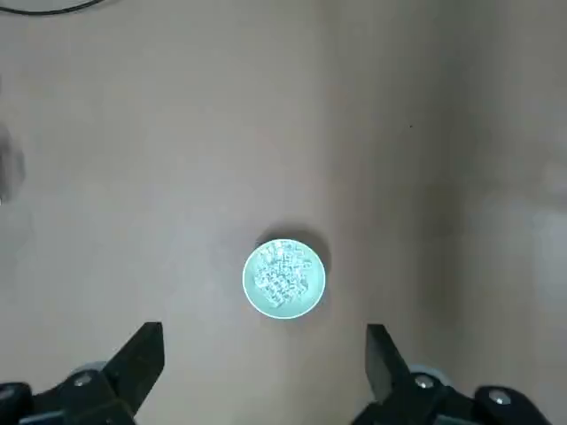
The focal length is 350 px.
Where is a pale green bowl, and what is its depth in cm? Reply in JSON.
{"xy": [298, 307], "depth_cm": 58.5}
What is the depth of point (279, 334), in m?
0.631
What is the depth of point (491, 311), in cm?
62.3
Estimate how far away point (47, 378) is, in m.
0.644
